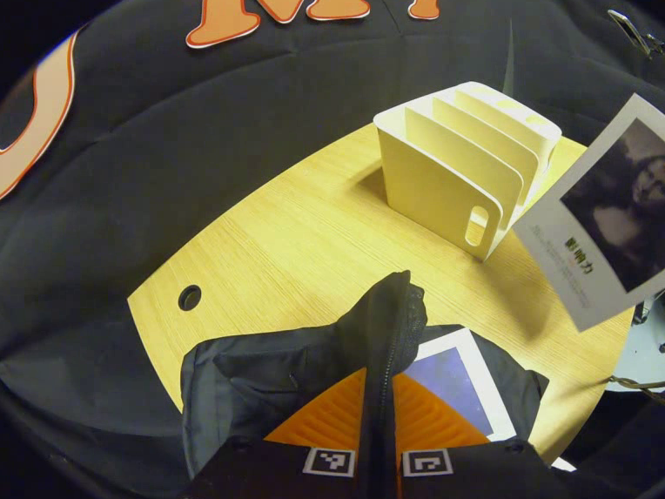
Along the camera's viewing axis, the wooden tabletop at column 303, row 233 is 20.4 inches out.
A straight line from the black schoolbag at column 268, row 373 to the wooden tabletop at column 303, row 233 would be 11.7 inches long.
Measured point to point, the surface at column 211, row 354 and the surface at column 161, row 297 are 10.7 inches apart.
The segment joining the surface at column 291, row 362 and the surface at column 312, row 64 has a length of 23.5 inches.
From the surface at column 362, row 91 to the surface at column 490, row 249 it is 21.1 inches.
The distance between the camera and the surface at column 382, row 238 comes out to 18.7 inches.
